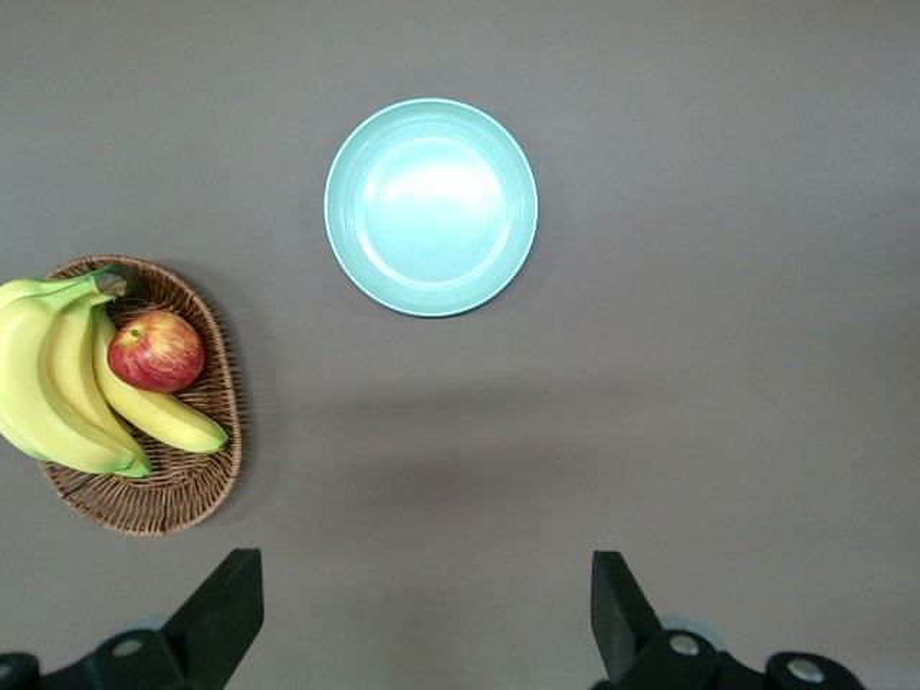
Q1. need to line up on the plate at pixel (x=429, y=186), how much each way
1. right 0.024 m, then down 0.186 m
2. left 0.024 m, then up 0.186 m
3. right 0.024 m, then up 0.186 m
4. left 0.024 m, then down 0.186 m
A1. 2

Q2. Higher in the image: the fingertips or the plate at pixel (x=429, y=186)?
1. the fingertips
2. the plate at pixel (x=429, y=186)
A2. 2

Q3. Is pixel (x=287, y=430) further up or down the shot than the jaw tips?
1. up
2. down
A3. 1

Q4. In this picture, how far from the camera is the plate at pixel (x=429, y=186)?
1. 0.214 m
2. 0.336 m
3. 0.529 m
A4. 3

